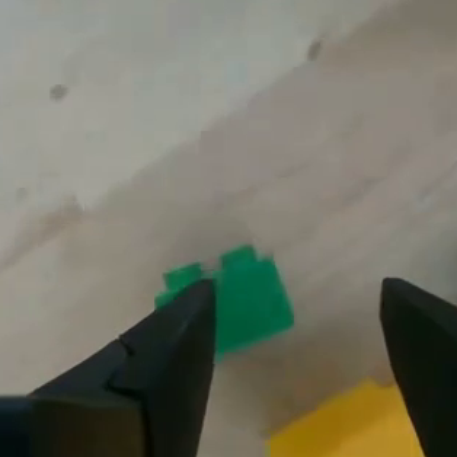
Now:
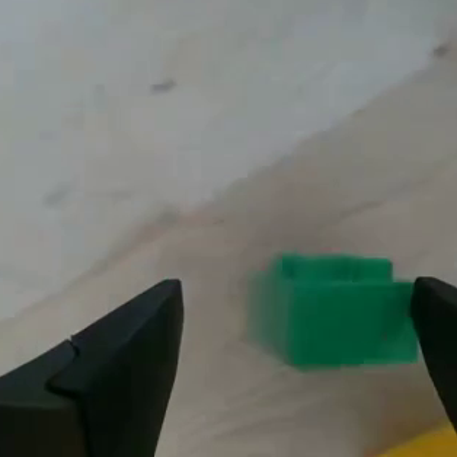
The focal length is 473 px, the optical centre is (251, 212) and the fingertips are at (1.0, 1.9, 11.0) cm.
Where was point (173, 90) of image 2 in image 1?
[65, 97]
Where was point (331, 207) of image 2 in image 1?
[219, 193]
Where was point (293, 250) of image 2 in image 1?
[186, 238]
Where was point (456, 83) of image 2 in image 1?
[328, 78]
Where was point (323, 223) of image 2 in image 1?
[212, 211]
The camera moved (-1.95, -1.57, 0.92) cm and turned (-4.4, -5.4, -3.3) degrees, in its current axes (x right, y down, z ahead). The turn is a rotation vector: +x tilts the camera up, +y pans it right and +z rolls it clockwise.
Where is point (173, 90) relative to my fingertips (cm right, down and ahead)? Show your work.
In image 1: (65, 97)
Lens distortion: small
Corrected for the turn = (65, 97) rotated by (4.4, 5.4, 3.3) degrees = (119, 53)
Parallax in x = 119 - 173 = -54 px
Pixels from centre = 119 - 251 = -132 px
Depth = (focal length × move right - pixels from centre × move ahead) / parallax = (473 × (-1.95) - (-132) × 0.92) / (-54) = (-922.35 - (-121.44)) / (-54) = -800.91 / (-54) = 14.8 cm
Right of the camera = (x - centre x) × depth / focal length = (173 - 251) × 14.8 / 473 = -2.4 cm
Down from the camera = (y - centre y) × depth / focal length = (90 - 212) × 14.8 / 473 = -3.8 cm
From the fingertips = (right, down, depth) - fingertips = (-2.4, -3.8, 14.8) - (1.0, 1.9, 11.0) = (-3.4, -5.7, 3.8) cm
Between the fingers? no
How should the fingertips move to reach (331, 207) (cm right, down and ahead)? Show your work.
In image 1: (219, 193)
Lens distortion: small
Corrected for the turn = (219, 193) rotated by (4.4, 5.4, 3.3) degrees = (266, 156)
Parallax in x = 266 - 331 = -65 px
Pixels from centre = 266 - 251 = 15 px
Depth = (focal length × move right - pixels from centre × move ahead) / parallax = (473 × (-1.95) - 15 × 0.92) / (-65) = (-922.35 - 13.8) / (-65) = -936.15 / (-65) = 14.4 cm
Right of the camera = (x - centre x) × depth / focal length = (331 - 251) × 14.4 / 473 = 2.4 cm
Down from the camera = (y - centre y) × depth / focal length = (207 - 212) × 14.4 / 473 = -0.2 cm
From the fingertips = (right, down, depth) - fingertips = (2.4, -0.2, 14.4) - (1.0, 1.9, 11.0) = (1.4, -2.1, 3.4) cm
Between the fingers? no
